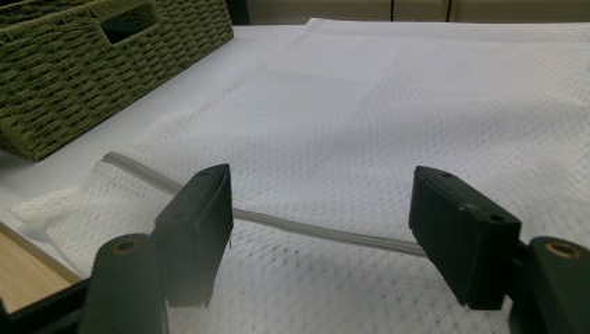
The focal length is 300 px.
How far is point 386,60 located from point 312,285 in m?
0.307

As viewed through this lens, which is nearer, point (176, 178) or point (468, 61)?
point (176, 178)

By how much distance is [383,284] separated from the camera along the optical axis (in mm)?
161

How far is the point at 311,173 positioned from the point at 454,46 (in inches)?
11.04

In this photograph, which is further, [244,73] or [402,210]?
[244,73]

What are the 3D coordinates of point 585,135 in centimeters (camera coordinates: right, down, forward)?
(22.4, -2.4, 23.1)

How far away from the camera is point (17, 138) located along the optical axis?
1.004 feet

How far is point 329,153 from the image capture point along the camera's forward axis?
0.820 ft

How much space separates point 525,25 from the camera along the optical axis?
38.9cm

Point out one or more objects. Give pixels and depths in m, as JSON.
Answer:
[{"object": "zipper", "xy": [313, 230], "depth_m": 0.193}]

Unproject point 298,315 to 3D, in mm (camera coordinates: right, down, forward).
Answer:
(2, 77, 156)

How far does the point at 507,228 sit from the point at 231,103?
327mm

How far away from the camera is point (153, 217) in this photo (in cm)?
22.6

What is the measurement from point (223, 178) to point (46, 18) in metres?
0.357

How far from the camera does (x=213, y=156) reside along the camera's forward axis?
271 millimetres

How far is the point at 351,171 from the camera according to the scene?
0.233 metres

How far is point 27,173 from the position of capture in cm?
31.1
